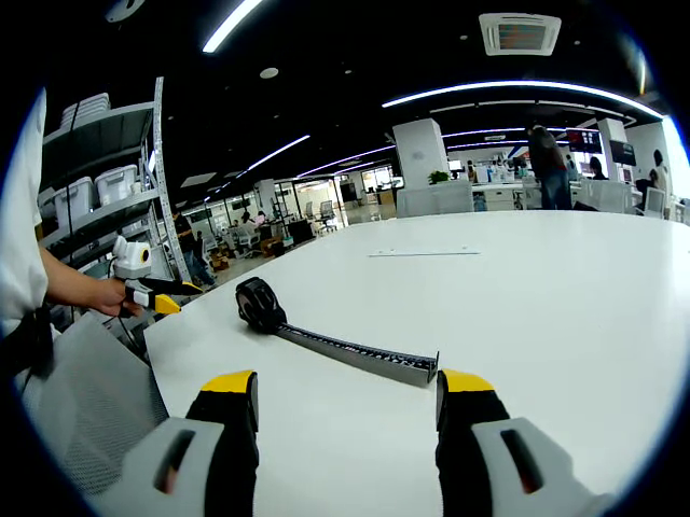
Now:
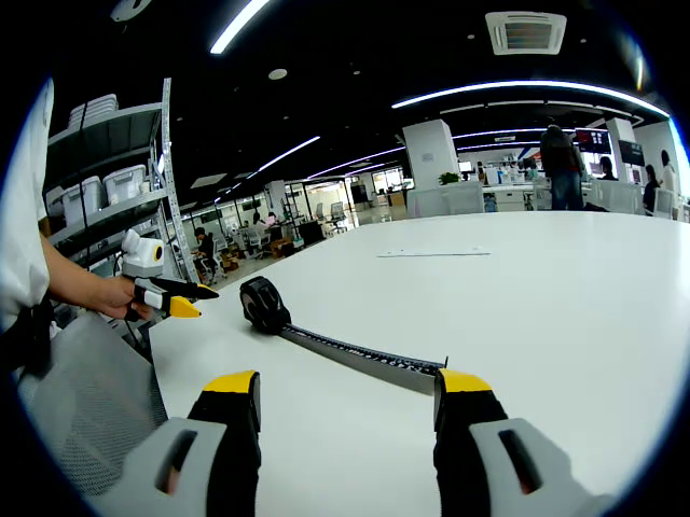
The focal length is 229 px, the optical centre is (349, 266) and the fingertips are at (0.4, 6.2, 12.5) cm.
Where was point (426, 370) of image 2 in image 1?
[419, 365]
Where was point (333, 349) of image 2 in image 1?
[330, 347]
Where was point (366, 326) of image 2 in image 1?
[360, 325]
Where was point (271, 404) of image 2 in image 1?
[268, 404]
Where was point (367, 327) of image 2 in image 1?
[361, 326]
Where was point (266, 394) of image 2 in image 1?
[266, 393]
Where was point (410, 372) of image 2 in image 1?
[405, 367]
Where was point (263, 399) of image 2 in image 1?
[260, 398]
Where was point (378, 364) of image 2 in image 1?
[376, 361]
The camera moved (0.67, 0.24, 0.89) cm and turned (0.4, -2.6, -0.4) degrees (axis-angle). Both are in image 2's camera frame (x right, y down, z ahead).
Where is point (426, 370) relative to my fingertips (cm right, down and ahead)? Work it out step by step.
Match in image 1: (419, 365)
Lens distortion: too large to triangulate
Depth by eye: about 17.8 cm
Right of the camera: about 6.8 cm
Down from the camera: about 9.2 cm
Offset = (right, down, depth) - fingertips = (6.8, 9.2, 17.8) - (0.4, 6.2, 12.5) = (6.4, 3.0, 5.3) cm
Between the fingers? no
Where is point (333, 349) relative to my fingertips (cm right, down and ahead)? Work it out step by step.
Match in image 1: (330, 347)
Lens distortion: small
Without the rotation = (330, 347) rotated by (-0.4, 2.6, 0.4) degrees = (340, 348)
Disparity in x = 340 - 333 = 7 px, too small to triangulate
Depth by eye: about 24.8 cm
Right of the camera: about -1.7 cm
Down from the camera: about 9.5 cm
Offset = (right, down, depth) - fingertips = (-1.7, 9.5, 24.8) - (0.4, 6.2, 12.5) = (-2.1, 3.3, 12.3) cm
Between the fingers? no
